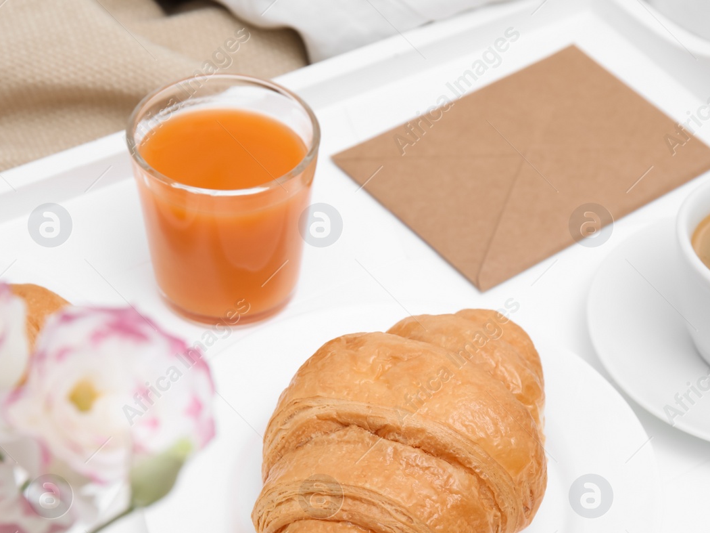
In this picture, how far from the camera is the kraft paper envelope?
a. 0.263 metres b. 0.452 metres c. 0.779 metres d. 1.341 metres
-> c
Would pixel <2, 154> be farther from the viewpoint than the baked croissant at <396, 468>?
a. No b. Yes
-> b
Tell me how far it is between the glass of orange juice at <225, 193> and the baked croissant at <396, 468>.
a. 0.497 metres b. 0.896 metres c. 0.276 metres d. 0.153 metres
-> d
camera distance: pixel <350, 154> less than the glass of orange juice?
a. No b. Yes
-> a
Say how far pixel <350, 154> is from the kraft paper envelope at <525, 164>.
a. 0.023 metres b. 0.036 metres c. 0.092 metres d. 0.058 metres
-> c
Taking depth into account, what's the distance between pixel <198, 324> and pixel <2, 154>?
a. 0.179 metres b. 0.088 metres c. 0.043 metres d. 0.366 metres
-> a
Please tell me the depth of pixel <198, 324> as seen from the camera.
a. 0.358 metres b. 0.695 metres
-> b
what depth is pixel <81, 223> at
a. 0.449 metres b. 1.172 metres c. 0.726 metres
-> c
